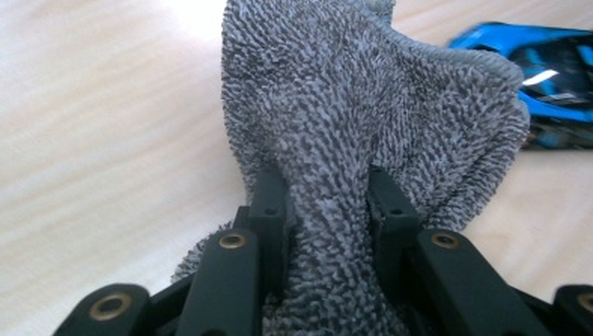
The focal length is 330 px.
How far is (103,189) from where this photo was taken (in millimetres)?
146

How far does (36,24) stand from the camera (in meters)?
0.186

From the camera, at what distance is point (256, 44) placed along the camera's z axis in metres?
0.099

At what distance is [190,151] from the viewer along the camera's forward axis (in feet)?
0.517

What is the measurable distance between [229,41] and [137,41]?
117mm

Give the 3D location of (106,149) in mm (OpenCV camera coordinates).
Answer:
(-92, -9, 154)

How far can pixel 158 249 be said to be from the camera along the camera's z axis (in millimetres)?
136

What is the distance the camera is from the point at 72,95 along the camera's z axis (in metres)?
0.167

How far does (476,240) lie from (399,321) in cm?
9.2

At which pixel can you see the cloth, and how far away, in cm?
[361,116], 9.1 cm

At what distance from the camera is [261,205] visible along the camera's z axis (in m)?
0.078

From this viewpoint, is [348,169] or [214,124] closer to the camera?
[348,169]

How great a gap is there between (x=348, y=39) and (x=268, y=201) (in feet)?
0.183

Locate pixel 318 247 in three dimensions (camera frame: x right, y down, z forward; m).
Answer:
(0.005, 0.019, 0.078)

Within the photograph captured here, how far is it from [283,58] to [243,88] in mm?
16

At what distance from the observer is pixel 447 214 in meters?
0.097

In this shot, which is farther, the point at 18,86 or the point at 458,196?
the point at 18,86

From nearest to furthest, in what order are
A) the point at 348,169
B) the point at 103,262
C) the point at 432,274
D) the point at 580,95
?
1. the point at 432,274
2. the point at 348,169
3. the point at 103,262
4. the point at 580,95
